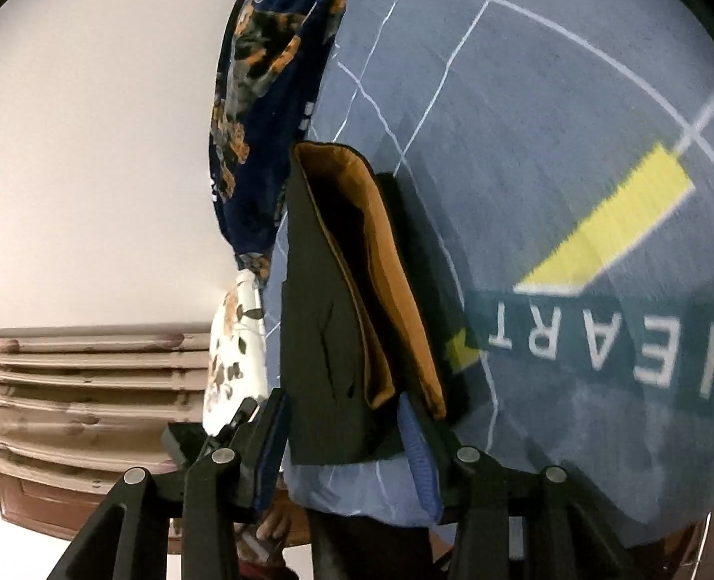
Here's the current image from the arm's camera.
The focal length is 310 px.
the depth at the spot at (109, 183)?
(A) 0.26 metres
(B) 0.55 metres
(C) 0.06 metres
(D) 0.13 metres

(B)

Is the spot at (140, 187) nearer to the camera than the spot at (469, 285), or the other way round?
(A) the spot at (140, 187)
(B) the spot at (469, 285)

(B)

Between the spot at (439, 492) and the spot at (226, 404), which is further from where the shot was taken?
(A) the spot at (439, 492)
(B) the spot at (226, 404)

(B)

At what distance from the camera does the spot at (255, 268) appear?
(A) 0.70 metres
(B) 1.16 metres

(A)

I want to know how far the spot at (255, 268) is from the spot at (226, 404).
(A) 0.21 metres
(B) 0.42 metres

(B)

What distance is the spot at (190, 478) from the camera at?
(A) 0.02 metres
(B) 0.06 metres
(C) 0.03 metres
(D) 0.12 metres

(B)

Not the pixel distance, the real one: how far is the spot at (109, 183) from the spot at (140, 187)?
(A) 0.05 metres
(B) 0.09 metres

(B)

